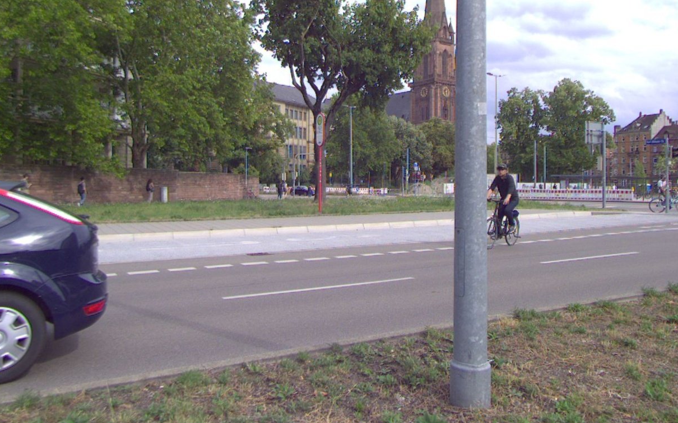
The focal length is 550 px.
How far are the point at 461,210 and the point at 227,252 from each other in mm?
8885

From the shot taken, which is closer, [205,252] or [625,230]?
[205,252]

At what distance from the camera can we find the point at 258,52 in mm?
37845

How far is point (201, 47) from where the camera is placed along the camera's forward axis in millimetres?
36823

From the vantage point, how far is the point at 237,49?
3726 centimetres

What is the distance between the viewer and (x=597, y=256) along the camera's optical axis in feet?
33.6

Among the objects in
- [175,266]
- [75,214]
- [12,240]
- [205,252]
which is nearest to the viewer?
[12,240]

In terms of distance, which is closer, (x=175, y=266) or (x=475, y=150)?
(x=475, y=150)

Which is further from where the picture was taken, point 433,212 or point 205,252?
point 433,212

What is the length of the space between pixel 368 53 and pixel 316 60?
9.45 ft

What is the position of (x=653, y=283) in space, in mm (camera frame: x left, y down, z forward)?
(-3723, 820, 6691)

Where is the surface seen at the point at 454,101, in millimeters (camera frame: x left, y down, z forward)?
(-693, -638, 3291)

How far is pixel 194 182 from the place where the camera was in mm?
43318

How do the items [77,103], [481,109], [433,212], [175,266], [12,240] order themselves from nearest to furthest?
[481,109] → [12,240] → [175,266] → [433,212] → [77,103]

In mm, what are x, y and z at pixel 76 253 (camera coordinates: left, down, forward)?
(1924, 291, 4042)

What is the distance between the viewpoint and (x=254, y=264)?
9.78 meters

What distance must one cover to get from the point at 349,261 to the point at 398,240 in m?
3.65

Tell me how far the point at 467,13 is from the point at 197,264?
765cm

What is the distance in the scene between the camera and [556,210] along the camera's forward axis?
22.1m

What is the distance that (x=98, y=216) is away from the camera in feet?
13.9

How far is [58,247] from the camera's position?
158 inches

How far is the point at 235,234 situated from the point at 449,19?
39.2 ft

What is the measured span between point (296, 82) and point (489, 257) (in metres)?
16.7
